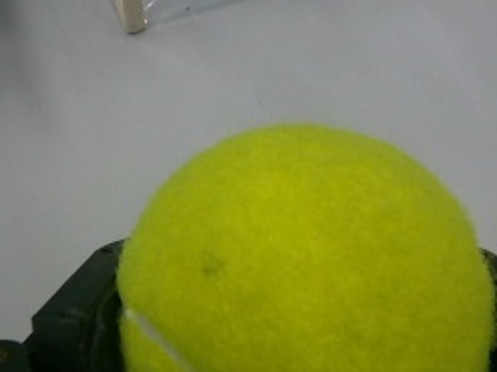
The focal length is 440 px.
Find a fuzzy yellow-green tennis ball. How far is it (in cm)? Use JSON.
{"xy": [304, 284], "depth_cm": 5.9}
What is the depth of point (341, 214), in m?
0.063
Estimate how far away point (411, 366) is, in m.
0.059
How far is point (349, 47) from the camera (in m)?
0.230
